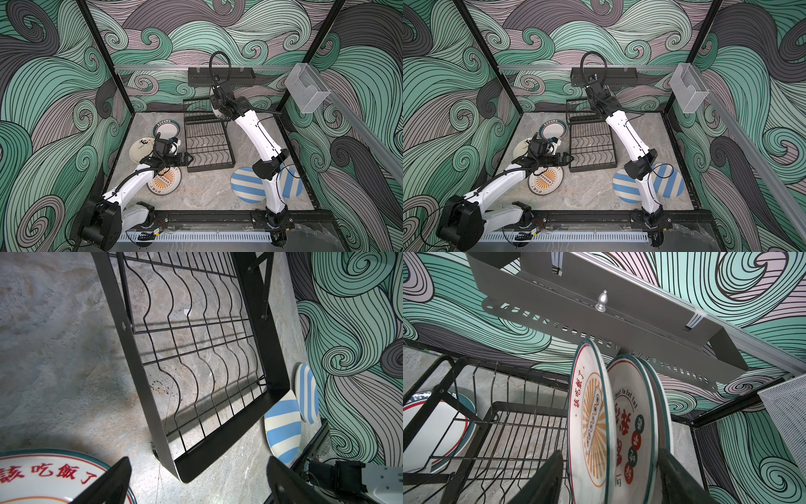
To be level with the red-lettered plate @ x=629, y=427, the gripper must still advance 51 millimetres.
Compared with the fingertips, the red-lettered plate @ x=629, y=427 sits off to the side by 22 millimetres right.
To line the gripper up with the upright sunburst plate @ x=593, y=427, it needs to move 19 millimetres left.
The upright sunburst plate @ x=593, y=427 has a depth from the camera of 168 millimetres.
